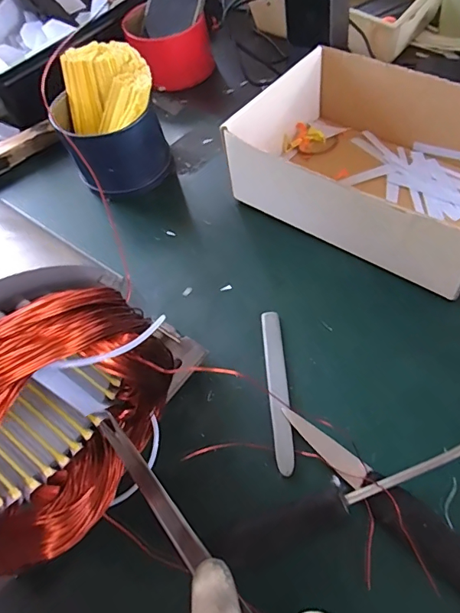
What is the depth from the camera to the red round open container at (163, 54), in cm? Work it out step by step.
Edge pixels: (125, 40), (209, 40)
Real size across the line of sight ~ 10.9 cm
Size in pixels = 209 - 125 = 84 px
Focal length ~ 440 px
Distance from the camera = focal length * real size / size in pixels = 440 * 10.9 / 84 = 57.1 cm
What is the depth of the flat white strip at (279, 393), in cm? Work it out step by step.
Edge pixels: (269, 312), (288, 478)
Real size across the line of sight ~ 12.9 cm
Size in pixels = sqrt((288 - 269)**2 + (478 - 312)**2) = 167 px
Distance from the camera = focal length * real size / size in pixels = 440 * 12.9 / 167 = 34.0 cm
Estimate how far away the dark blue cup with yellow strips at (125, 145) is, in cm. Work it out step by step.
Edge pixels: (88, 43), (128, 195)
Real size across the line of sight ~ 16.0 cm
Size in pixels = sqrt((128 - 88)**2 + (195 - 43)**2) = 157 px
Distance from the camera = focal length * real size / size in pixels = 440 * 16.0 / 157 = 44.8 cm
